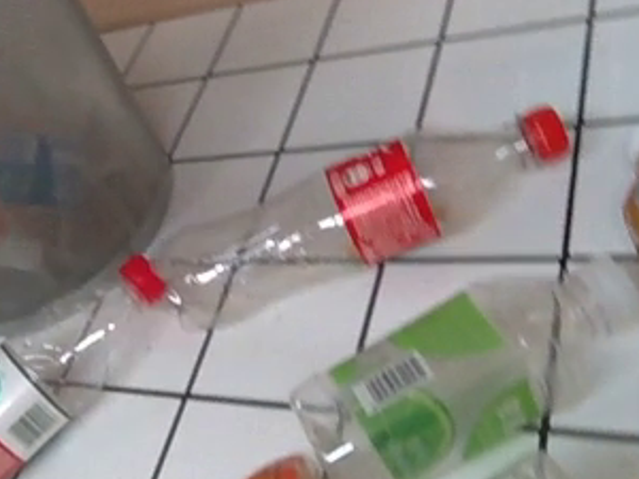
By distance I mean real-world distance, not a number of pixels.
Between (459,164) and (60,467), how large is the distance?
0.295 m

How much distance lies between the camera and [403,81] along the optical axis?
0.609 meters

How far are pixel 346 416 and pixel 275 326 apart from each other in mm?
131

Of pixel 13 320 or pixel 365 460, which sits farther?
pixel 13 320

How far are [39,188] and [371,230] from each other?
0.206m

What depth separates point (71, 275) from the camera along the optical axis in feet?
1.809

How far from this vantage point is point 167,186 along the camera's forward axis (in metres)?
0.611

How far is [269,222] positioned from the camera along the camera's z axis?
0.495 meters

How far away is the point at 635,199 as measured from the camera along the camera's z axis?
0.412 metres

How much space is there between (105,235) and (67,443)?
0.140 meters

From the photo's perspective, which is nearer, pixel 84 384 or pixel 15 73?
pixel 15 73

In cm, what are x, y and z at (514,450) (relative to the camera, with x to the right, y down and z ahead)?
(8.8, 9.7, 40.8)

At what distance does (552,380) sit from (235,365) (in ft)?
0.577

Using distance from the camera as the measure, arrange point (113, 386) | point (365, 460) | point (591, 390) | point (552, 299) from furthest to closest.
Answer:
1. point (113, 386)
2. point (552, 299)
3. point (591, 390)
4. point (365, 460)

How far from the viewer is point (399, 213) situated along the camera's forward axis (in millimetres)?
467

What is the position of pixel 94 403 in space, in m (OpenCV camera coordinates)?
(-0.140, 0.103, 0.513)

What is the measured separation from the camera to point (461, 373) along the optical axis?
378mm

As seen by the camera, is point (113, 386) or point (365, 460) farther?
point (113, 386)

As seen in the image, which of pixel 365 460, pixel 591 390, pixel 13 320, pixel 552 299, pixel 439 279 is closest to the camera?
pixel 365 460

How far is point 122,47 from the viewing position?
2.610 feet

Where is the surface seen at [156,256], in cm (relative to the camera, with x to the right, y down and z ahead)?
(-11.1, 1.2, 56.4)

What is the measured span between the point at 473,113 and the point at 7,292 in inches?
12.95

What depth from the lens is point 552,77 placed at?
0.558 metres
